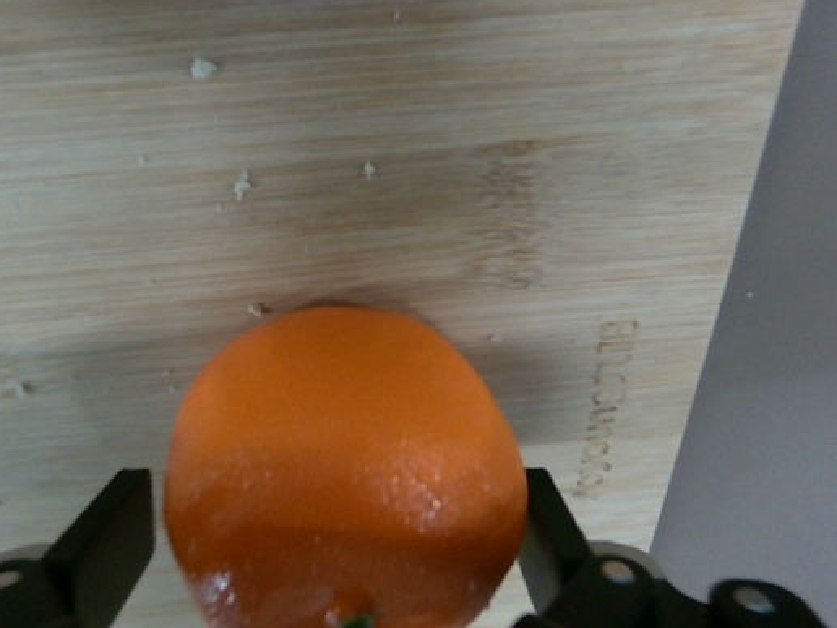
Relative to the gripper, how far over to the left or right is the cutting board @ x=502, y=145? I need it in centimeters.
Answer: 3.6 cm to the right, more or less.
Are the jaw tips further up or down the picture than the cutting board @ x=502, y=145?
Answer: In the picture, the jaw tips appear further down.
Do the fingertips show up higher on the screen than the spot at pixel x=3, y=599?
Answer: Yes.
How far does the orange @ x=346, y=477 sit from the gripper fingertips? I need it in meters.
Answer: About 0.061 m.
